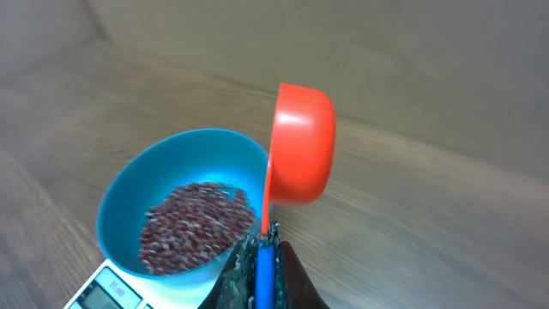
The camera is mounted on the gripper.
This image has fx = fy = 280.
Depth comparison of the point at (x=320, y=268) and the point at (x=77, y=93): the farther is the point at (x=77, y=93).
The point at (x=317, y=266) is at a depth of 302 millimeters.
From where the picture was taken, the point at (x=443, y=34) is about 307 millimeters away.
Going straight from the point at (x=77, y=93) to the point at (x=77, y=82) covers 59 millimeters.
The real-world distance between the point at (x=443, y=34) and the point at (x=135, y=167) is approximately 370 millimeters.
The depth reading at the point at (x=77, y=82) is 682 millimeters.
